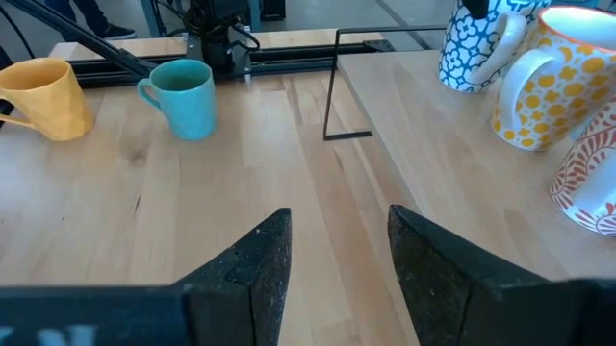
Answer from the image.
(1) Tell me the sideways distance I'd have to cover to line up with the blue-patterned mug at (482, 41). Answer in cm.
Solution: Right: 16.7 cm
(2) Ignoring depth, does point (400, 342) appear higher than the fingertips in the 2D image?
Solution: No
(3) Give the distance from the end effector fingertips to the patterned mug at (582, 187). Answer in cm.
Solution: 23.2 cm
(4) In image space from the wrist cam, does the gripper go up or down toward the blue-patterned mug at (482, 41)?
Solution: Up
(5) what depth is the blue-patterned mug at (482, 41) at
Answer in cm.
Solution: 32.0 cm
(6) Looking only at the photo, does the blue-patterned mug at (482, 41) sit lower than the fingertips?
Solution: No
